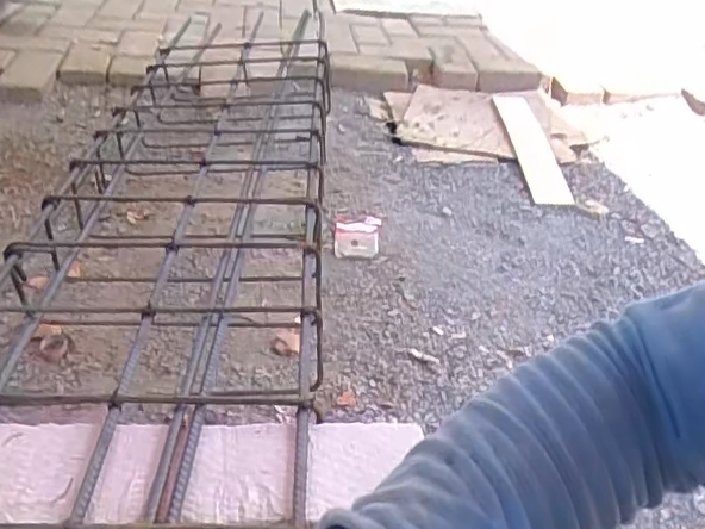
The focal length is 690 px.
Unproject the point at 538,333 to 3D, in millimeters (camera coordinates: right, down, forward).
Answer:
(279, 103, 1038)

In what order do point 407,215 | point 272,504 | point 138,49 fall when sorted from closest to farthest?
point 272,504 → point 407,215 → point 138,49

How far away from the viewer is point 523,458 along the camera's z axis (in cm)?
28.3

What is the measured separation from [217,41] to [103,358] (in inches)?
30.44

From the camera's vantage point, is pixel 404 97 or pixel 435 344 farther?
pixel 404 97

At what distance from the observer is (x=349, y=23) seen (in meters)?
2.058

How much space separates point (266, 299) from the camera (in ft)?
3.432

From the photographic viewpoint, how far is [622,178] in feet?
4.910

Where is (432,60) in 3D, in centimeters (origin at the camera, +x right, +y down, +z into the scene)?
(22.8, -57.9, 196.5)

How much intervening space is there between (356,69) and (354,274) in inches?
32.18

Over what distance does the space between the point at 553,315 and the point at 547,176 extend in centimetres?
47.0

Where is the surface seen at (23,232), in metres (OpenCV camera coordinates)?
(-0.553, -0.053, 1.163)

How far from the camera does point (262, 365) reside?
0.923 metres

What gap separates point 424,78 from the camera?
185.9 cm

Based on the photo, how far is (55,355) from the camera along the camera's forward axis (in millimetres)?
927

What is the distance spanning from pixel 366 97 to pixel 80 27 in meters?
0.796

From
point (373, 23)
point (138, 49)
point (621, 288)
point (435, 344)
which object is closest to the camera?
point (435, 344)

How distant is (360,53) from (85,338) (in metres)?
1.160

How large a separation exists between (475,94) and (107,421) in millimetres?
1463

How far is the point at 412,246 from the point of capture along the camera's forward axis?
1.187m

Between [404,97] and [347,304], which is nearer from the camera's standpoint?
[347,304]

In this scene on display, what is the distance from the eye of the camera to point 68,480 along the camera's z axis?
0.532 m

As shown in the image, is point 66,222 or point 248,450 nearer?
point 248,450
